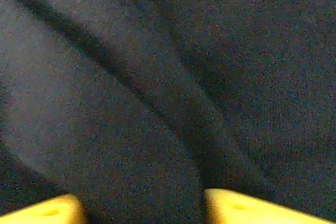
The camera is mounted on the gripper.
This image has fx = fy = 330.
Operator: In the eye-in-hand camera, how far vertically is the black cloth at column 124, row 133 from the gripper's approach line?
Robot: up: 2.6 cm
Operator: sideways offset the black cloth at column 124, row 133 vs gripper
Robot: left: 0.5 cm
